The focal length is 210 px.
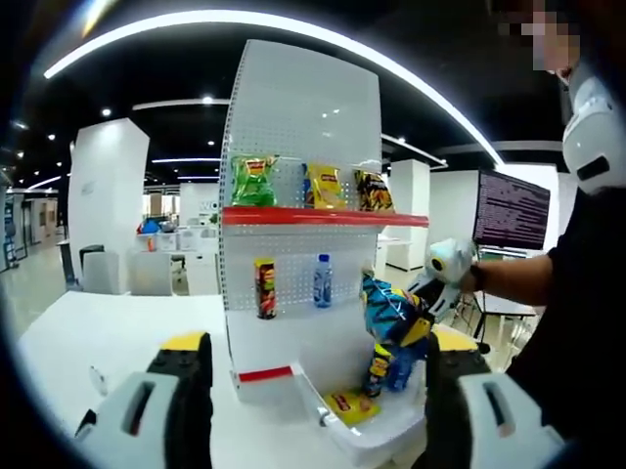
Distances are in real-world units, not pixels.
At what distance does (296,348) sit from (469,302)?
10.023 feet

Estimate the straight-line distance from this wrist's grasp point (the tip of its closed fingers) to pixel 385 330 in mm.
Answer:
159

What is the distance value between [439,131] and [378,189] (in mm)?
3424

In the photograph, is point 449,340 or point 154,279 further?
point 154,279

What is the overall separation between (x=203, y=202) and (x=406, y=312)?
253.00 inches

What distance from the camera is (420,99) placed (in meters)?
2.166

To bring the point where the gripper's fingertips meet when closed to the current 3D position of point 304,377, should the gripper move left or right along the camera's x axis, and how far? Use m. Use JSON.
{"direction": "left", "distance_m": 0.026}

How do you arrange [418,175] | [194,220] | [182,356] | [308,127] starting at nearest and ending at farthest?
1. [182,356]
2. [308,127]
3. [418,175]
4. [194,220]

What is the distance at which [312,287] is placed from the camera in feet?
2.780

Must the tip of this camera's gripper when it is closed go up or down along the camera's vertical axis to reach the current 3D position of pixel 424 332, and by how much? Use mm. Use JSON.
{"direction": "down", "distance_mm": 98}

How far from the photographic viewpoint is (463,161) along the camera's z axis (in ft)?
12.701

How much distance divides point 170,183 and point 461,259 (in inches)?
260.35

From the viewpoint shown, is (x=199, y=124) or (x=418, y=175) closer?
(x=199, y=124)

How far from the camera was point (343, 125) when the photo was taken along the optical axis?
81.6 centimetres

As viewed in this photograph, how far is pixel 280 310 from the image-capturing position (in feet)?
2.419

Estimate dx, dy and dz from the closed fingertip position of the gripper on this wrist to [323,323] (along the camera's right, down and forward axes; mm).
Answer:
(15, 248, 537)

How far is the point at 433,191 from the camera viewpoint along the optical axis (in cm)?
467.1

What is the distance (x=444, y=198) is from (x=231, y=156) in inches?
202.18

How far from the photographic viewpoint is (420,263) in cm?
447.5

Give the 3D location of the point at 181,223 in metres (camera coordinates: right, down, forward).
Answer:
(-4.102, -0.403, 5.106)

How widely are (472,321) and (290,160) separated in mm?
2782

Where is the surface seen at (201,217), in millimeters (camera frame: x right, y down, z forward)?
(-3550, -587, 5469)

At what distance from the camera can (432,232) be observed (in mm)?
4704

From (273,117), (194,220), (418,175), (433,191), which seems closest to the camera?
(273,117)

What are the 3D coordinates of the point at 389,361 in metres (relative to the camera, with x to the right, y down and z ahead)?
(0.180, 0.319, 0.436)

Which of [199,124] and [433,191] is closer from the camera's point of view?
[199,124]

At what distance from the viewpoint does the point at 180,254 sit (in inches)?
84.28
